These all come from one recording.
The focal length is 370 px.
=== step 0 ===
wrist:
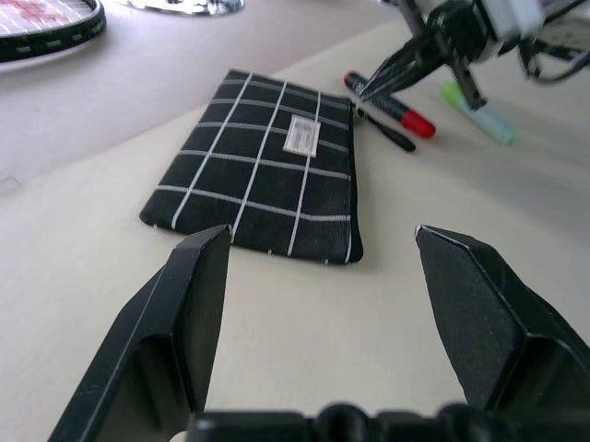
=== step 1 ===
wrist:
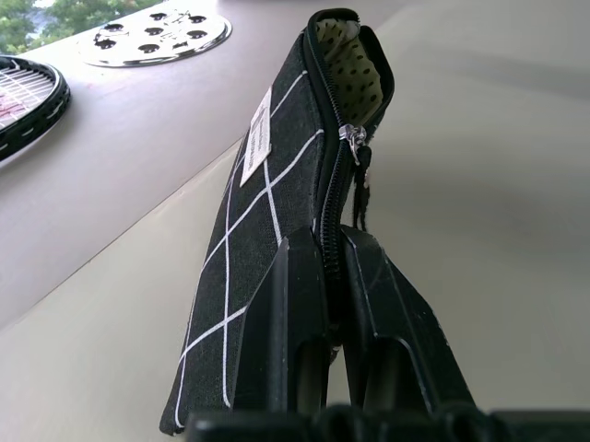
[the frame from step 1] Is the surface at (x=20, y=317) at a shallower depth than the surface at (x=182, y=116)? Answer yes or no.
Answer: Yes.
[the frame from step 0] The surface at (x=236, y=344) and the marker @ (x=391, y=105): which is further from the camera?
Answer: Farther: the marker @ (x=391, y=105)
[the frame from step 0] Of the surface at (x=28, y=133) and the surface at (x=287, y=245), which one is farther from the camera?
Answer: That would be the surface at (x=28, y=133).
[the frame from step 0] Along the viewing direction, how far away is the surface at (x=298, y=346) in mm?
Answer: Depth: 182 millimeters.
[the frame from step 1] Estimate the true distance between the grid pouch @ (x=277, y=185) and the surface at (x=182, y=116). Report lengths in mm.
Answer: Somewhere around 249 millimeters.
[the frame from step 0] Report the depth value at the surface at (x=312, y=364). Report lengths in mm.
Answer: 176 millimeters from the camera.
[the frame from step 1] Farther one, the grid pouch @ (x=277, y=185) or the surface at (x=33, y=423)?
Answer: The farther one is the surface at (x=33, y=423).
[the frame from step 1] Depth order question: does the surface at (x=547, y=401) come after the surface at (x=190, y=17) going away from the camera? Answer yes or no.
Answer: No.
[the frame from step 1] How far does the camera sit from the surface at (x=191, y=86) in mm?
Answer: Its depth is about 393 millimeters.
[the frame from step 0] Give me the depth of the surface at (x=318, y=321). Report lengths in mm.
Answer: Maybe 194 millimeters.
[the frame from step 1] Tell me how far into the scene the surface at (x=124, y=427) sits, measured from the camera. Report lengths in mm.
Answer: The depth is 156 millimeters.
